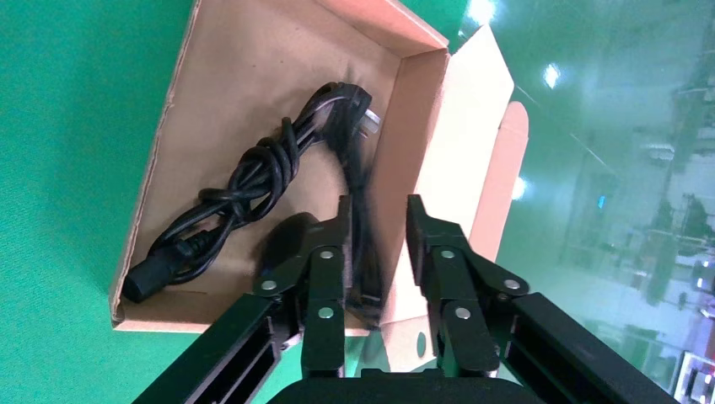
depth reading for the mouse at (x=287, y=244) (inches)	10.1
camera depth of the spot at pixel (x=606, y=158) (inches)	24.5
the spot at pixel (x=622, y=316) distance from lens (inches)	31.3
